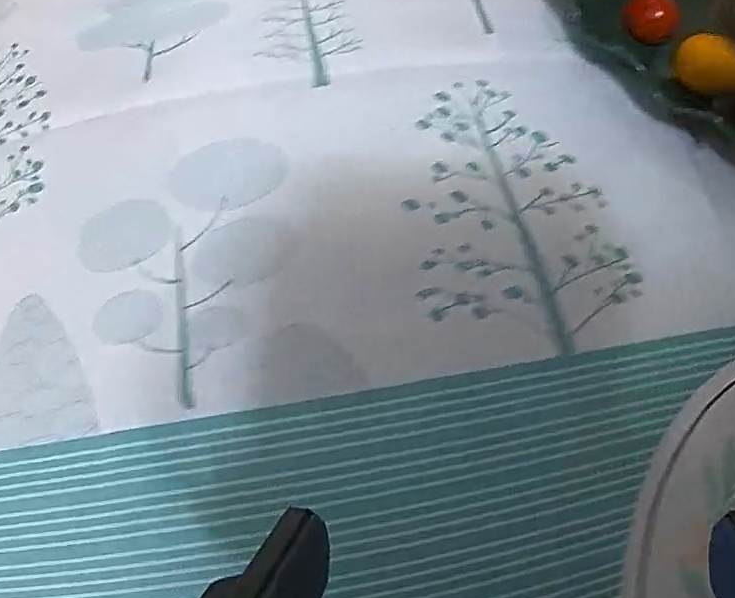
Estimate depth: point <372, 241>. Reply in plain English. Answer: Measured from the camera, point <372, 241> is 21.8 cm away.
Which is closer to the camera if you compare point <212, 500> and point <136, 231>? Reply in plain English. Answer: In this photo, of point <212, 500> and point <136, 231>, the one closer to the camera is point <212, 500>.
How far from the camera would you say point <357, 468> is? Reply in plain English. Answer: Along the camera's viewing axis, point <357, 468> is 18.4 cm out.
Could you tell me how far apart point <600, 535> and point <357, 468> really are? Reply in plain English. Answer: The distance of point <600, 535> from point <357, 468> is about 8.0 cm.
